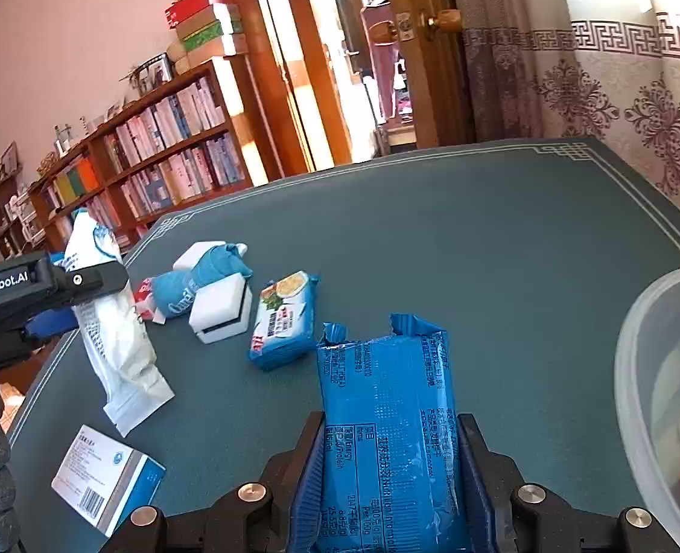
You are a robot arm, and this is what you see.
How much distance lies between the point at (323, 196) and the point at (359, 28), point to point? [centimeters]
319.4

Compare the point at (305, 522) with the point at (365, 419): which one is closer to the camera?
point at (305, 522)

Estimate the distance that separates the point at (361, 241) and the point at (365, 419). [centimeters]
26.6

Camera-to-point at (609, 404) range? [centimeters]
15.0

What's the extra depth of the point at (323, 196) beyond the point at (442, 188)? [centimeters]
7.6

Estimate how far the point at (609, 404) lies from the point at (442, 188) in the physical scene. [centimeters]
31.0

